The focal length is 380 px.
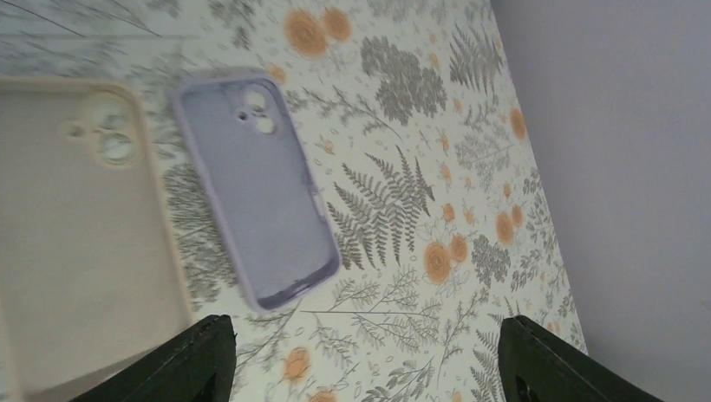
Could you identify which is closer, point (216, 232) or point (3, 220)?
point (3, 220)

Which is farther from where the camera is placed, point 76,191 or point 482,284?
point 482,284

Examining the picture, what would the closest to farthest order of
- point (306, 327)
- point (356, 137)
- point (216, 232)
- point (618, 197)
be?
1. point (216, 232)
2. point (306, 327)
3. point (356, 137)
4. point (618, 197)

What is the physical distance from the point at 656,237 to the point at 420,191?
40.5cm

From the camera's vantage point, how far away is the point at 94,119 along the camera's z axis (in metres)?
0.199

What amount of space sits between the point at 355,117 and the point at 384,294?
0.153 metres

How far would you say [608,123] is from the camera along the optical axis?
0.533 metres

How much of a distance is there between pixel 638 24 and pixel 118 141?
0.609 meters

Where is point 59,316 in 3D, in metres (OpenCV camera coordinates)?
(-0.139, 0.054, 0.177)

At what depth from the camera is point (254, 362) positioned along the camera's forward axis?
0.234 m

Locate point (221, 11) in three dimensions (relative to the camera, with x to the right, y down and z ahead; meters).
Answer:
(-0.092, -0.131, 0.258)

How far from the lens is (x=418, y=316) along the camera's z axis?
337mm

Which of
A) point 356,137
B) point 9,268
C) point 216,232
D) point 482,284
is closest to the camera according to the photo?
point 9,268

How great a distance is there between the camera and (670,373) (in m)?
0.558

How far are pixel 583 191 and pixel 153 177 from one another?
59.6 centimetres

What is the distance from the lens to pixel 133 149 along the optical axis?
0.209 metres

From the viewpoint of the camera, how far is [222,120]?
24.6cm

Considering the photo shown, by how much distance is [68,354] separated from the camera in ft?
0.580

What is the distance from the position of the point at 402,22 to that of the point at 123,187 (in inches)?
12.55

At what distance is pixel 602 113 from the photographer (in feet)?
1.758

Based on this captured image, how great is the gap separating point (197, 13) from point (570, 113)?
0.537 metres

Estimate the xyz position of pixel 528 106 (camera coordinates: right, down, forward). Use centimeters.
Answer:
(28.1, -15.3, 60.2)

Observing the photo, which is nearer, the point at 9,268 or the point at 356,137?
the point at 9,268
